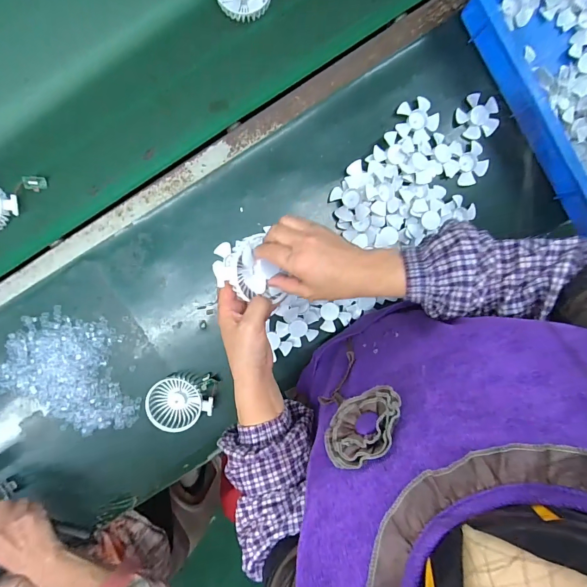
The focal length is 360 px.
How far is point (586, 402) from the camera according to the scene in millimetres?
212

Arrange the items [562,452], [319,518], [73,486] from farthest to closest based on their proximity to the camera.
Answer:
[73,486], [319,518], [562,452]

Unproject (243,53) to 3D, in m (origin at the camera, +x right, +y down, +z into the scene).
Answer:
(-0.081, -0.392, 0.588)

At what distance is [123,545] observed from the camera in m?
0.709

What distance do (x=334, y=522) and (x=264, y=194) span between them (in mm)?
490

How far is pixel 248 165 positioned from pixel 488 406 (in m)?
0.497

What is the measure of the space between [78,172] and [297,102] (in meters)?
0.379

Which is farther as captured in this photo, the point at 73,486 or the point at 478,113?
the point at 73,486

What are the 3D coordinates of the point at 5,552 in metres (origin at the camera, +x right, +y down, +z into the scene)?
(-0.430, 0.387, 0.538)

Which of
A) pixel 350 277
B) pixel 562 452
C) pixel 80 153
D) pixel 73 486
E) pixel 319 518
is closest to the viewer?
pixel 562 452

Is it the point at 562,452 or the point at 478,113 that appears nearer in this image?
the point at 562,452

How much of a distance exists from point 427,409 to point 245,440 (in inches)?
8.56

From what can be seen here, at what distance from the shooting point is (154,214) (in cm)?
59.1

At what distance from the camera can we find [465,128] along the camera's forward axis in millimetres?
617

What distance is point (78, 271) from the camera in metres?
0.594

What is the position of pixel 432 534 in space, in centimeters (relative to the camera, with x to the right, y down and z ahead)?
(7.9, 13.7, 20.4)

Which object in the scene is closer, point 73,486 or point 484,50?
point 484,50

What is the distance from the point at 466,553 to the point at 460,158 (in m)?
0.593

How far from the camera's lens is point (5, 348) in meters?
0.600

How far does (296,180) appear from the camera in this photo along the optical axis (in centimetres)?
60.9

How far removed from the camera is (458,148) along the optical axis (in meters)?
0.610

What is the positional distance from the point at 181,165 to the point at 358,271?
1.246 ft

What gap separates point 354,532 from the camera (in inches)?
9.68
